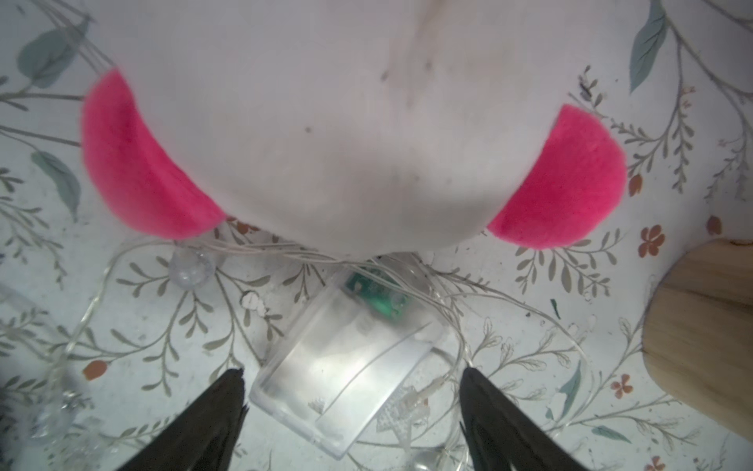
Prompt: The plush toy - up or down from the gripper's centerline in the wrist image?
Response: up

